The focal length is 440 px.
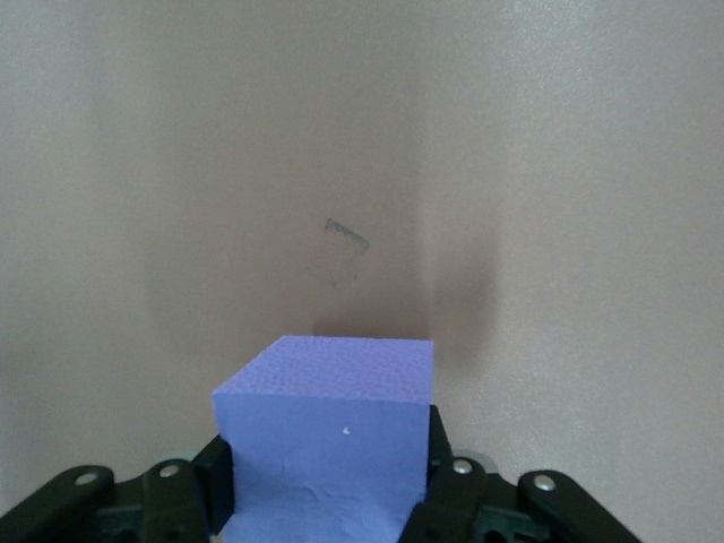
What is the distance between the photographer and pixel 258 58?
17.7cm

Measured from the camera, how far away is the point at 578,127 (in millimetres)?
161

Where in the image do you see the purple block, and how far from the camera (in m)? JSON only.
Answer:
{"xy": [328, 419], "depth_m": 0.113}

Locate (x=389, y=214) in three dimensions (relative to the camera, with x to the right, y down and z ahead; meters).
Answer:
(0.010, -0.025, 0.175)

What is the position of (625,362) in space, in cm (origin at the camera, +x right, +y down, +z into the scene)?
(9.9, 3.3, 16.6)

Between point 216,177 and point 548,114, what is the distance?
13.4 cm

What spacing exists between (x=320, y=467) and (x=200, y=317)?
0.338ft

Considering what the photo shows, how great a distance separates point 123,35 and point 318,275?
13.2cm

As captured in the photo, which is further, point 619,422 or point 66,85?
point 66,85

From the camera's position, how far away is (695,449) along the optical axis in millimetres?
164

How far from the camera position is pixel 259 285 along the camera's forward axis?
18.6cm

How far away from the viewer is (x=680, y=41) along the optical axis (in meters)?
0.153

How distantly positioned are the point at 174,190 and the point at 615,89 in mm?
178

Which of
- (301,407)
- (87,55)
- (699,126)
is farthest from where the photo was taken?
(87,55)

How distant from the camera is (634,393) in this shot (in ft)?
0.546

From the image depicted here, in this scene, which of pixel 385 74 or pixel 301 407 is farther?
pixel 385 74

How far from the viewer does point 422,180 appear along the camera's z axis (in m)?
0.171

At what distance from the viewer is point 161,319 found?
0.195 metres
